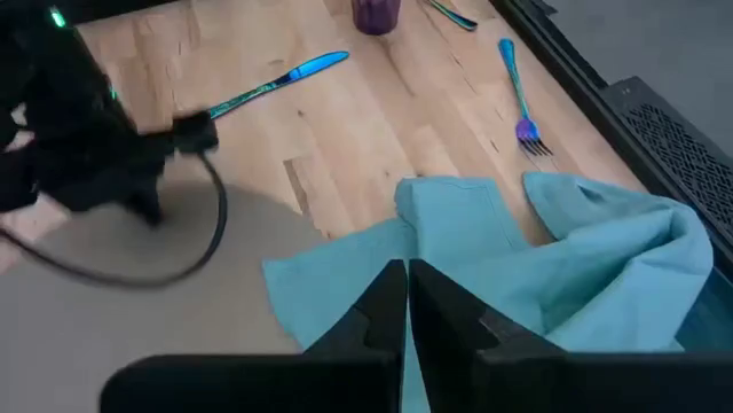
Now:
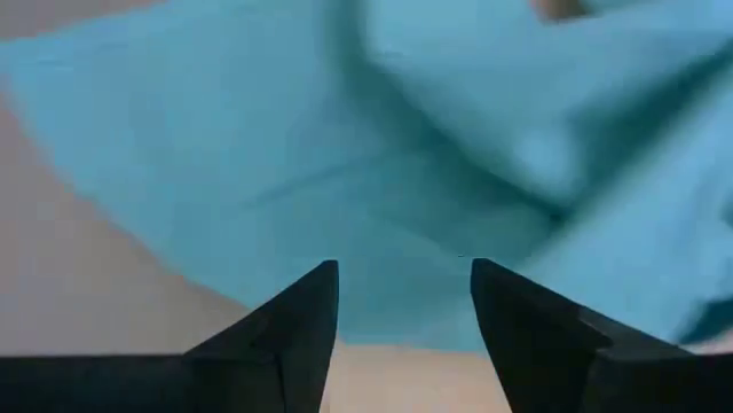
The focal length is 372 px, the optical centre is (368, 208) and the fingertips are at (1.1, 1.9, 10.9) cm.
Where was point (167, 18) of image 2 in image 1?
[334, 248]
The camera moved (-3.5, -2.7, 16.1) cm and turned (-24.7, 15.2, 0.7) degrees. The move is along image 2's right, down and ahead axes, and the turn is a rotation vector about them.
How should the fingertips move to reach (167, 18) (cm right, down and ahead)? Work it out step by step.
In image 1: (334, 248)
Lens distortion: small
With the camera's turn undone = (334, 248) rotated by (24.7, -15.2, -0.7) degrees = (223, 80)
Parallax in y = 80 − 18 = 62 px
Pixels from centre = 80 − 208 = -128 px
Depth = (focal length × move down − pixels from centre × move ahead) ÷ parallax = (372 × (-2.7) − (-128) × 16.1) ÷ 62 = (-1004.4 − (-2060.8)) ÷ 62 = 1056.4 ÷ 62 = 17.0 cm
Right of the camera ≈ -9.3 cm
Down from the camera ≈ -8.7 cm
Offset = (right, down, depth) − fingertips = (-9.3, -8.7, 17.0) − (1.1, 1.9, 10.9) = (-10.4, -10.6, 6.1) cm
Would closing now pinch that exact spot? no
